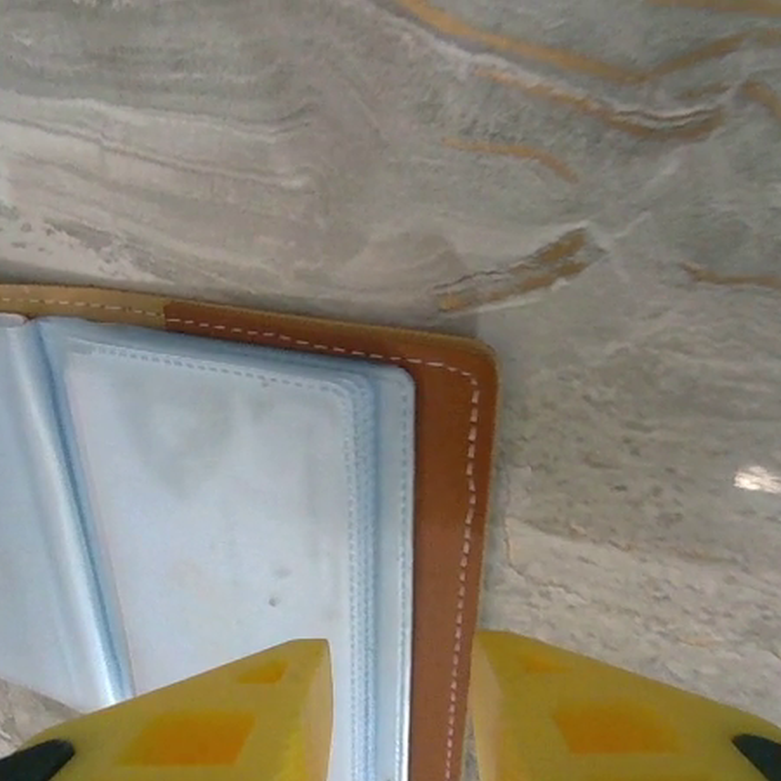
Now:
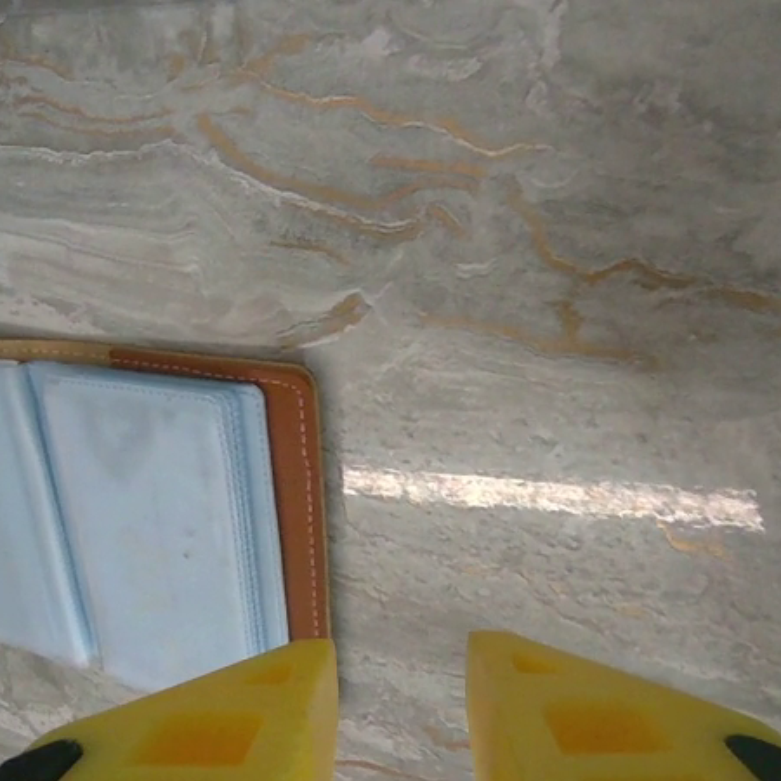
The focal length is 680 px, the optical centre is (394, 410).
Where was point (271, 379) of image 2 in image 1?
[428, 359]
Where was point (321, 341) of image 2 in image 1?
[509, 302]
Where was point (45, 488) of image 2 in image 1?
[65, 495]
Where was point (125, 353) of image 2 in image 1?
[189, 310]
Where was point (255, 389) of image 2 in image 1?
[402, 374]
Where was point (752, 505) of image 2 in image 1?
out of view
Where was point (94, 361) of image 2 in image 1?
[139, 321]
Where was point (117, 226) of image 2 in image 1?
[182, 112]
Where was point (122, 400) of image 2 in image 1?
[186, 381]
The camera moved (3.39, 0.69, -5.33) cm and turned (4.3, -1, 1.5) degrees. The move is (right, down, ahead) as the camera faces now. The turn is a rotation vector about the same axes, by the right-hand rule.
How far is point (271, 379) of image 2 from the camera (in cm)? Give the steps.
Match in image 1: (428, 359)
Lens distortion: small
Corrected for the turn = (428, 359) rotated by (-4.3, 1, -1.5) degrees = (439, 409)
Disparity in x = 439 - 271 = 168 px
Pixels from centre = 439 - 394 = 45 px
Depth = (focal length * move right - pixels from centre * move ahead) / disparity = (680 * 3.39 - 45 * (-5.33)) / 168 = (2305.2 - (-239.85)) / 168 = 2545.05 / 168 = 15.1 cm
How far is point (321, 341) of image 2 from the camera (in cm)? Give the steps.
Match in image 1: (509, 302)
Lens distortion: small
Corrected for the turn = (509, 302) rotated by (-4.3, 1, -1.5) degrees = (518, 350)
Disparity in x = 518 - 321 = 197 px
Pixels from centre = 518 - 394 = 124 px
Depth = (focal length * move right - pixels from centre * move ahead) / disparity = (680 * 3.39 - 124 * (-5.33)) / 197 = (2305.2 - (-660.92)) / 197 = 2966.12 / 197 = 15.1 cm
